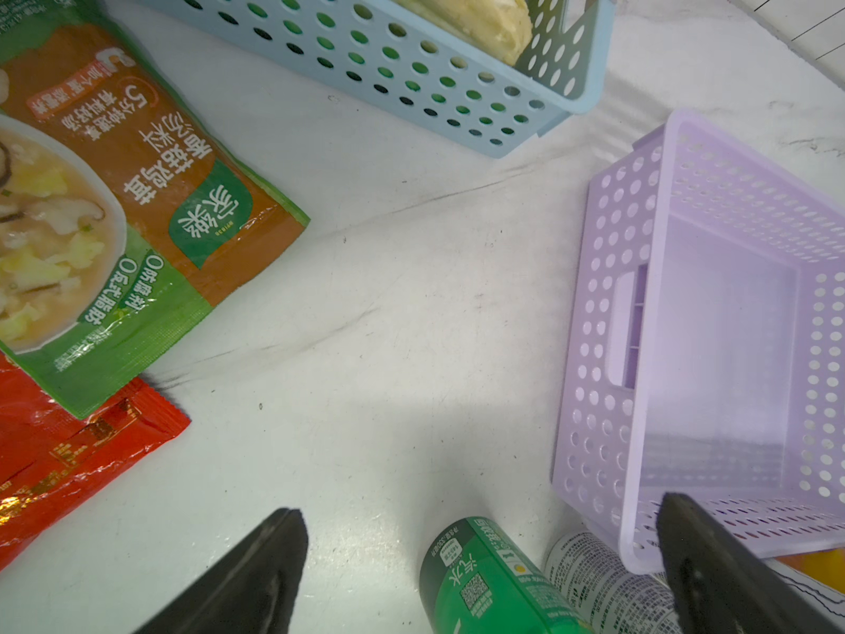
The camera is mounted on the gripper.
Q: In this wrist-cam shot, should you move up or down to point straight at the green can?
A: down
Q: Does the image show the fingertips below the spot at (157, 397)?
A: Yes.
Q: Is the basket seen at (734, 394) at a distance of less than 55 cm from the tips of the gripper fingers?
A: Yes.
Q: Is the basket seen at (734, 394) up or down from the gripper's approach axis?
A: down
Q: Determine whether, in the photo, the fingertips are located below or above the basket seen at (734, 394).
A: Below.
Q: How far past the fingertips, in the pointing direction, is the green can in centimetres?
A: 4.2
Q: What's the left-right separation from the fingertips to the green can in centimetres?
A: 1.1 right
